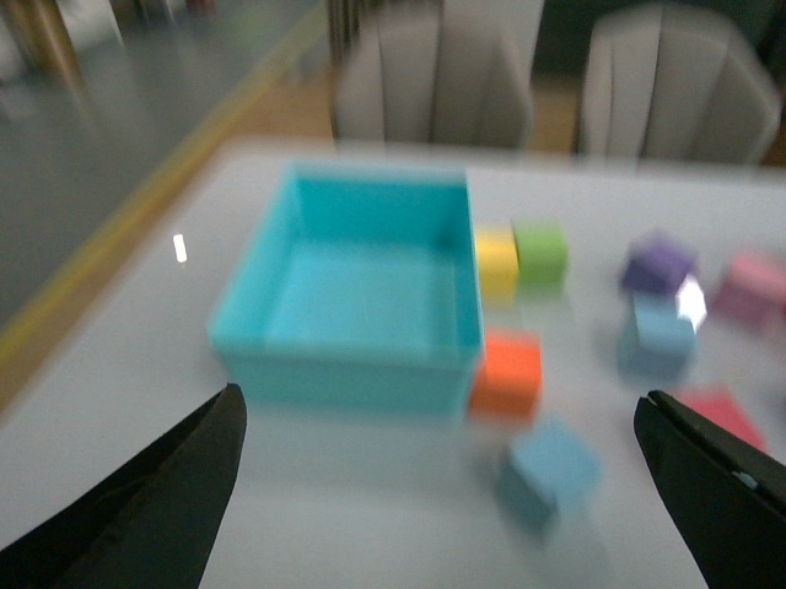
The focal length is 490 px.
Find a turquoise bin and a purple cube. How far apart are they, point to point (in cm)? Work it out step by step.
Turquoise bin: at (348, 309), depth ≈ 57.2 cm
Purple cube: at (661, 263), depth ≈ 56.5 cm
Offset in the image plane ≈ 36.7 cm
Depth offset = 57.2 − 56.5 = 0.7 cm
Total distance = √(offset in the image plane² + depth offset²) = √(36.7² + 0.7²) = 36.7 cm
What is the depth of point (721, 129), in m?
0.998
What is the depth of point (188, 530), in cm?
7.9
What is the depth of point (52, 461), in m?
0.434
